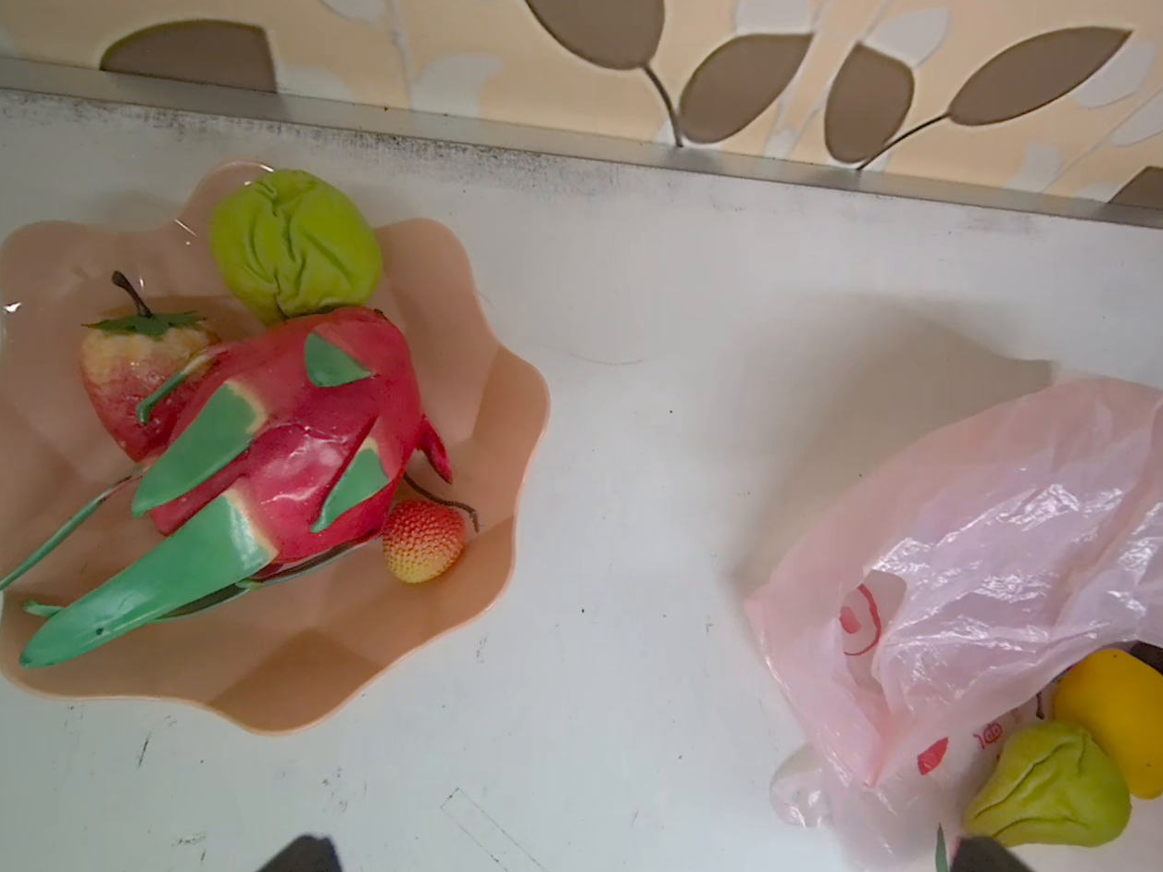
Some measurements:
1. If the arm was aimed at the small red-orange fruit located at <426, 541> but stopped at the strawberry located at <139, 379>, on which side of its target did it miss, left or right?
A. left
B. right
A.
2. To tow the plastic bag located at <1111, 560> toward the nearer side edge of the picture, do you pull it left?
A. no
B. yes
A.
3. Setting something down next to the lumpy green fruit located at <1051, 787> but not between the strawberry located at <139, 379> and the lumpy green fruit located at <1051, 787>, which side of the lumpy green fruit located at <1051, 787> should it go, left or right?
A. right
B. left
A.
4. If we cropped this photo down to only its right half, would the magenta dragon fruit located at <301, 426> still be in it?
A. yes
B. no
B.
5. Does the right half of the photo contain more or less of the yellow lemon located at <1125, 722> than the left half?
A. more
B. less
A.
6. If the strawberry located at <139, 379> and the yellow lemon located at <1125, 722> were slid sideways until both sat on one line of sight from the camera, which would be hidden behind the other, the yellow lemon located at <1125, 722> or the strawberry located at <139, 379>?
A. the yellow lemon
B. the strawberry
A.
